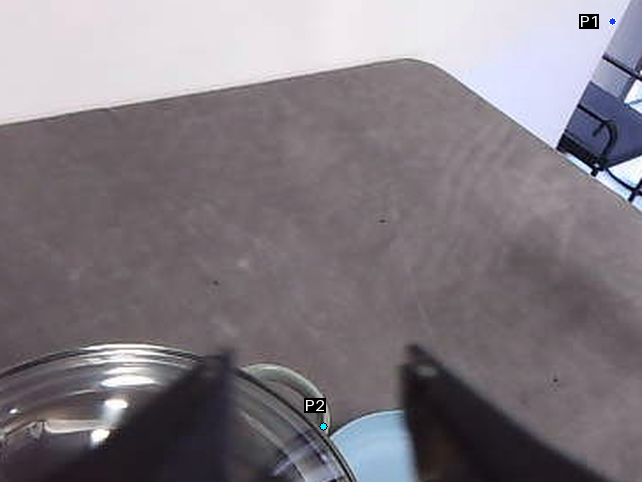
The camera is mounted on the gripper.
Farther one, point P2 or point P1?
point P1
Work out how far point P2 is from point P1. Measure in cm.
about 141.4 cm
